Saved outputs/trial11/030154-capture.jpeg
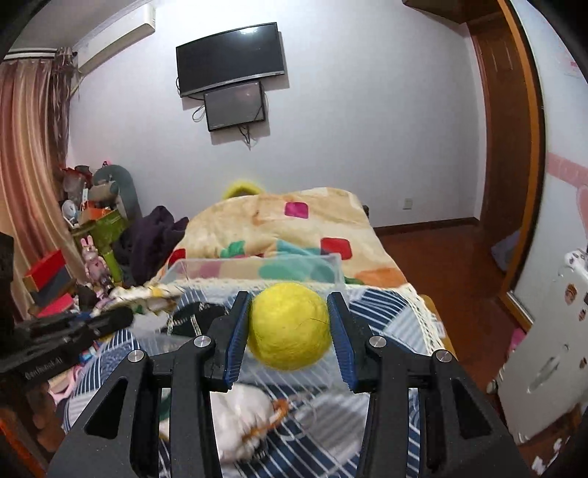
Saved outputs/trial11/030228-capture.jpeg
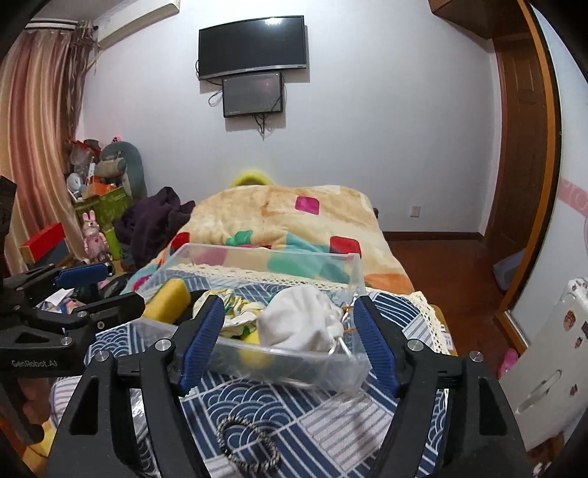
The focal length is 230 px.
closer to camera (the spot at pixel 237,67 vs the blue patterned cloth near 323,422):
The blue patterned cloth near 323,422.
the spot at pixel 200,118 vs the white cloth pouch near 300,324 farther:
The spot at pixel 200,118.
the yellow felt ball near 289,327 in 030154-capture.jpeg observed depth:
0.1 m.
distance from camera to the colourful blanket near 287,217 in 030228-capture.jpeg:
0.7 m.
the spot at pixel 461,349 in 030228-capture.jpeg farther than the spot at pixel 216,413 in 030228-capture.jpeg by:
0.6 m.
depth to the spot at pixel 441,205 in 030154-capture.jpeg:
1.6 m.
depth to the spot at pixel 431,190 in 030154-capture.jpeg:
1.6 m.
